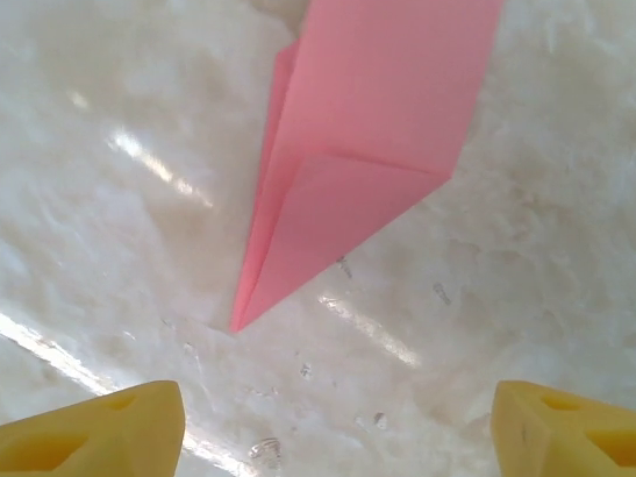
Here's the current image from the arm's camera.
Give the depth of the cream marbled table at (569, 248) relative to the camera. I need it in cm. 24.6 centimetres
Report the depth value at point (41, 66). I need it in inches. 7.7 inches
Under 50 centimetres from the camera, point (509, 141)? Yes
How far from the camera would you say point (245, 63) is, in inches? 8.3 inches
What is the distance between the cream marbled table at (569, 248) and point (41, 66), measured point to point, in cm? 27.3 centimetres
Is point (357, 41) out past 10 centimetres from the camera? Yes
